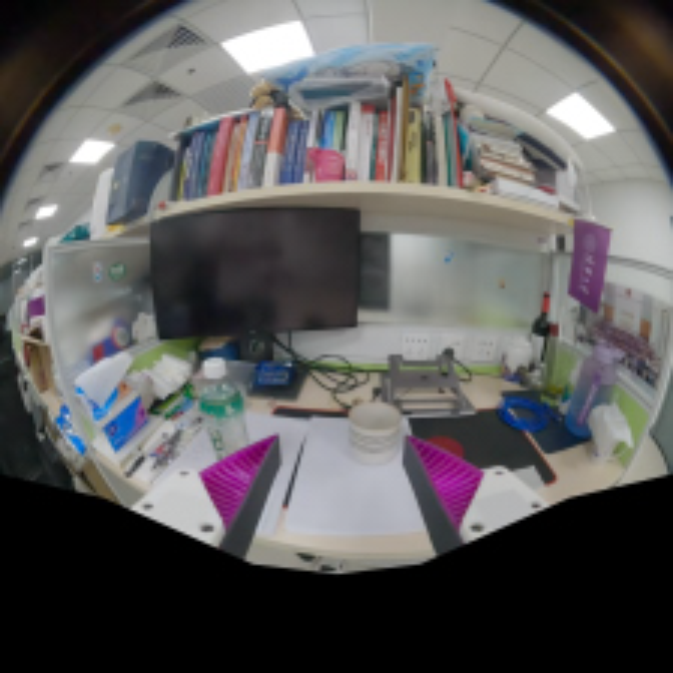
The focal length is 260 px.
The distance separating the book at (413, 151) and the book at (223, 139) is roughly 47.1 centimetres.
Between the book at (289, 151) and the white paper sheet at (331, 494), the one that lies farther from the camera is the book.
